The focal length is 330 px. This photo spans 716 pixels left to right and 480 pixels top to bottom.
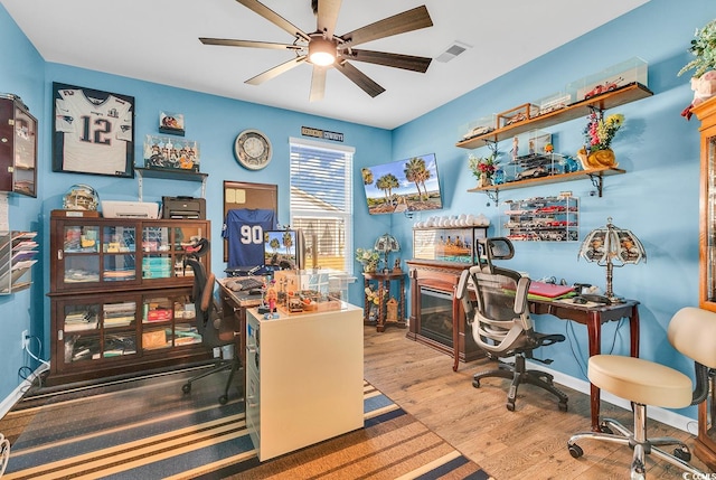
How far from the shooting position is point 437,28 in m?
2.63

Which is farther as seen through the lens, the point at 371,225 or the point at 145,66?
the point at 371,225

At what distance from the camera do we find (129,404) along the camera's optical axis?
2520 millimetres

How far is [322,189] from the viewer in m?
4.67

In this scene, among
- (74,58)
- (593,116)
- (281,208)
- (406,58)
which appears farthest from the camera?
(281,208)

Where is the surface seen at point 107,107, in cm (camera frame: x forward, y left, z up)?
(335, 256, 135)

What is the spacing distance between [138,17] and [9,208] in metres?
1.74

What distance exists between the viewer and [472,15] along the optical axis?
2.48m

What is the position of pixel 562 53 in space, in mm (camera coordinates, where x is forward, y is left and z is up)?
(2908, -1814, 1660)

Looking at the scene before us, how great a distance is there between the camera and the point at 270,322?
1.84m

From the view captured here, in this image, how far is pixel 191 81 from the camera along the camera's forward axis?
351 cm

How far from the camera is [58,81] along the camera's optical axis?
3154mm

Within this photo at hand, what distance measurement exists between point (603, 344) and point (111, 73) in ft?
17.1

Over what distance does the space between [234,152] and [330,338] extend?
114 inches

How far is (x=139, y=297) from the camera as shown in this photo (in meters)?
3.09

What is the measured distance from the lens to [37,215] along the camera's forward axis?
2982mm

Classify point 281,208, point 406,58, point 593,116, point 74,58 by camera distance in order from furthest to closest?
point 281,208
point 74,58
point 593,116
point 406,58

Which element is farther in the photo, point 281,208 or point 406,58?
point 281,208

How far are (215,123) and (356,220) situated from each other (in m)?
2.25

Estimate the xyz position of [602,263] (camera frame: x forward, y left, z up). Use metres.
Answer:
(2.43, -1.82, -0.17)

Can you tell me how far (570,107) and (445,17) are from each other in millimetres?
1193

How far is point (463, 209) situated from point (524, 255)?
3.11 ft
